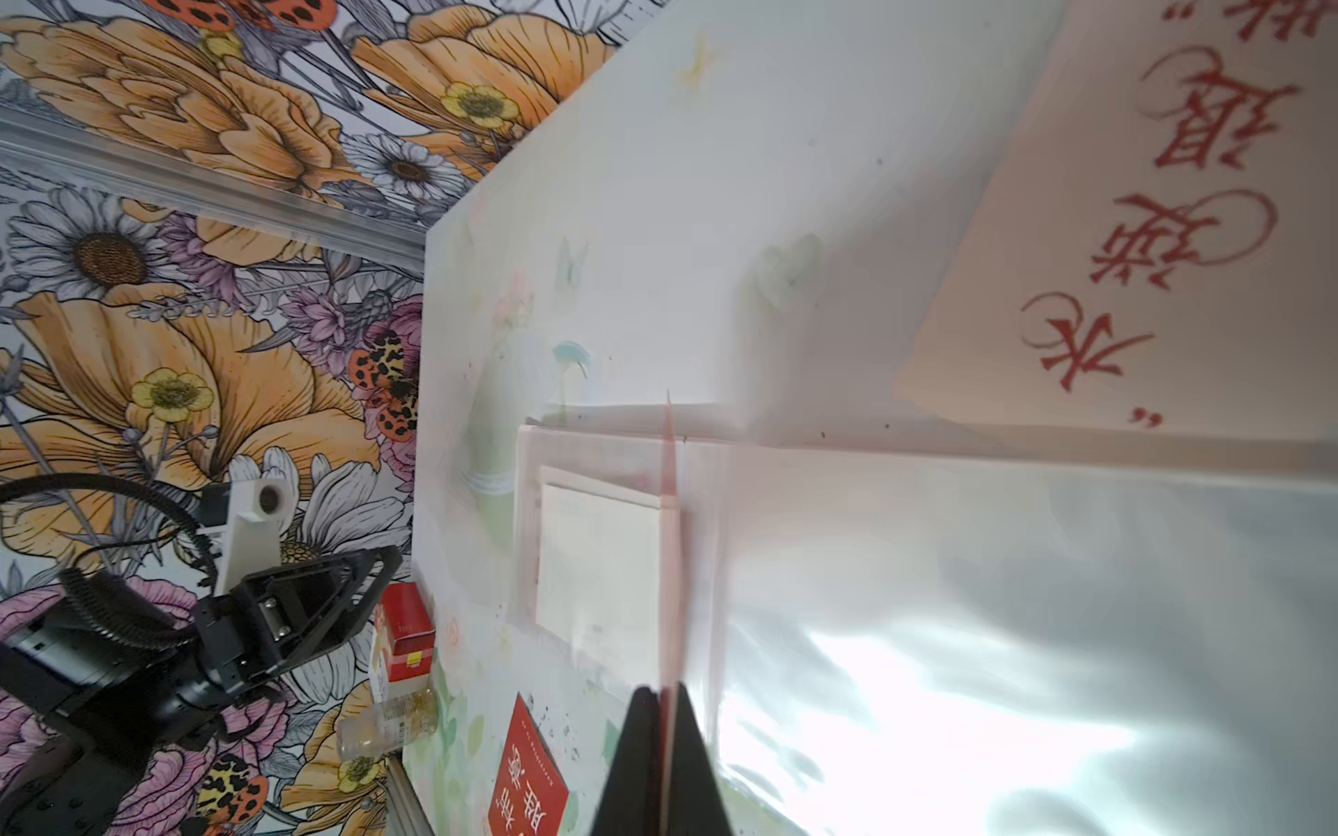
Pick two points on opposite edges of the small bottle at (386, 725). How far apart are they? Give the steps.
Actual size ~ 5.5 cm
Edges: (376, 703), (398, 749)
Size in pixels = sqrt((398 - 376)**2 + (749 - 703)**2) = 51 px
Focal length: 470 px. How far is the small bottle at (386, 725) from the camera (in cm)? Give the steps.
Depth = focal length * actual size / size in pixels = 470 * 5.5 / 51 = 50.7 cm
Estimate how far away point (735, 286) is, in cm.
24.0
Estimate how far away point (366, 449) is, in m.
0.675
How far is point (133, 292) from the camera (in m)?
0.517
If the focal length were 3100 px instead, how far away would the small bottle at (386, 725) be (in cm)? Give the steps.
Depth = focal length * actual size / size in pixels = 3100 * 5.5 / 51 = 334.3 cm
